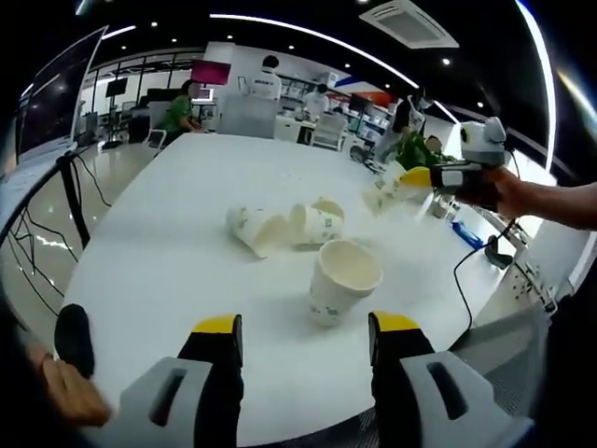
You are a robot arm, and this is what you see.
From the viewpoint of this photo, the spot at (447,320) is 26.8 cm away.
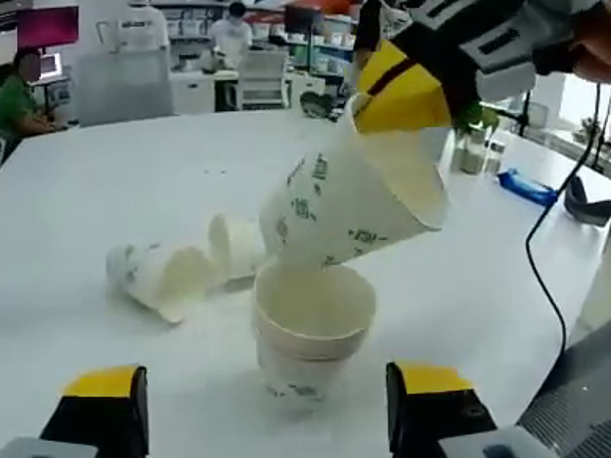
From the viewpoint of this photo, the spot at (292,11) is 360.5 cm away.
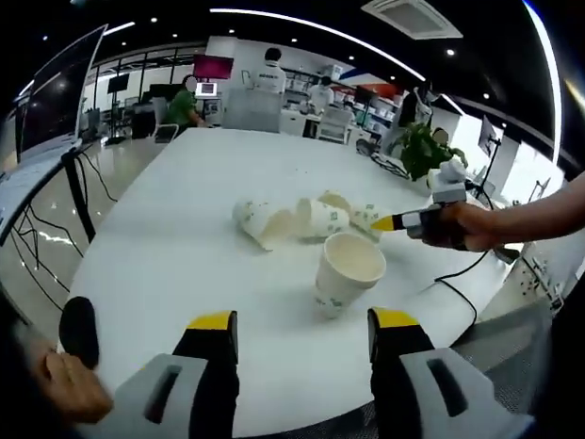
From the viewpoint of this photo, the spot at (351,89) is 454.9 cm away.
